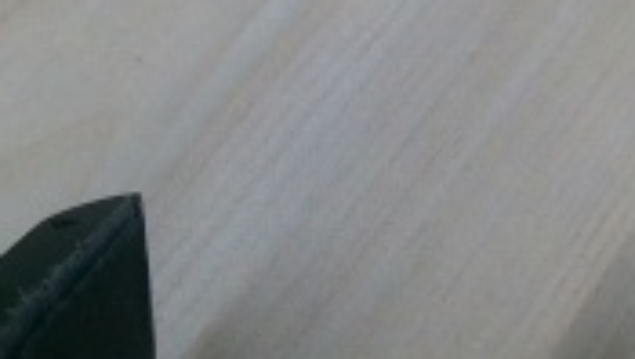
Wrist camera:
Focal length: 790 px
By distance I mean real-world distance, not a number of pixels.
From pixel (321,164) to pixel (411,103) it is 1.9 centimetres.
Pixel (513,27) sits 13.8 centimetres from the camera.
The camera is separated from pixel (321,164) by 12.8 centimetres.
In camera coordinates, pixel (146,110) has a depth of 13.4 centimetres.
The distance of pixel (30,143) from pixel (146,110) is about 1.9 centimetres.
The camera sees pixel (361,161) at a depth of 12.8 centimetres.
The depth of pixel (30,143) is 13.2 centimetres.
